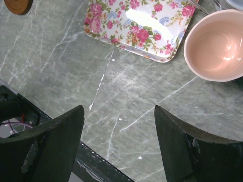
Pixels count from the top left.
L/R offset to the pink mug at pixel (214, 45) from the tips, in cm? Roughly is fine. 16 right
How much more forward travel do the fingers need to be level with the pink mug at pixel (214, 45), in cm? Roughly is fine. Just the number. 14
